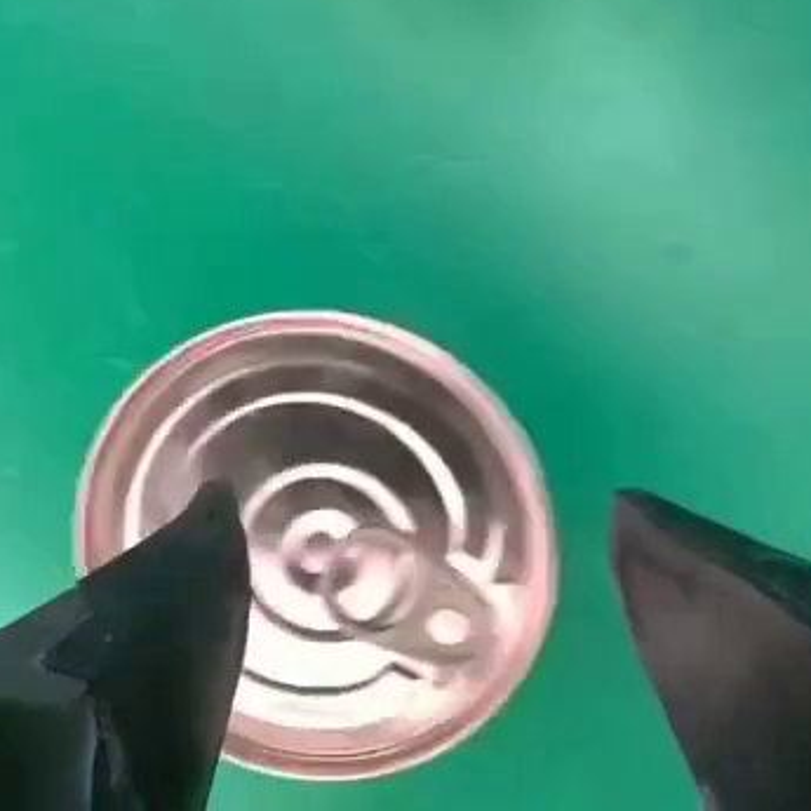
fingertips to the silver can located at x=313, y=407, full move in tool frame pls
(Unit: mm) Number only. Positive means left and down and forward. -> [+20, -6, +28]
